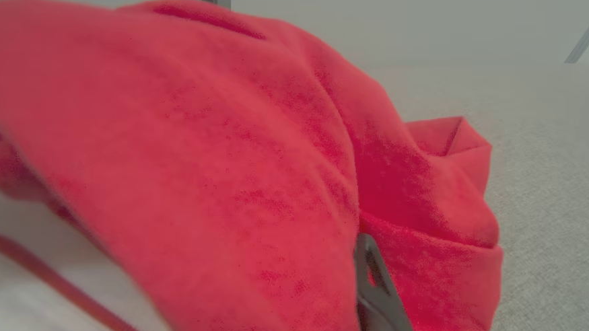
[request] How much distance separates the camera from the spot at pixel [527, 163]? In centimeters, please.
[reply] about 21.6 cm
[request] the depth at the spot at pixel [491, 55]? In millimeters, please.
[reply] about 846 mm
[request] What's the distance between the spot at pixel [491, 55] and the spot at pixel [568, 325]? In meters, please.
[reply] about 0.898 m
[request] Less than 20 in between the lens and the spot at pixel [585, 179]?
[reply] yes
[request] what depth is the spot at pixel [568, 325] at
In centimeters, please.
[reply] about 13.4 cm
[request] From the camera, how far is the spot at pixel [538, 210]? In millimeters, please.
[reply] about 184 mm
